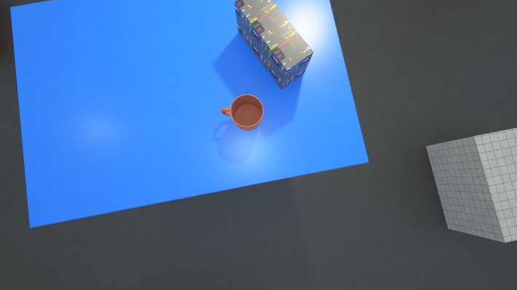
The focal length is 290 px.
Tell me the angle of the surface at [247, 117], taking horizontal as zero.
0 degrees

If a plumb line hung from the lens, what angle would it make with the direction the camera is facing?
7 degrees

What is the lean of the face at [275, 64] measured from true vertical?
0 degrees

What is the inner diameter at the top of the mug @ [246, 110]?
8.4 centimeters

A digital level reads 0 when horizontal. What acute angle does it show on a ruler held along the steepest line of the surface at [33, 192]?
0 degrees

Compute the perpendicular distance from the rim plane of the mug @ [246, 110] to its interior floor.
8.0 centimeters

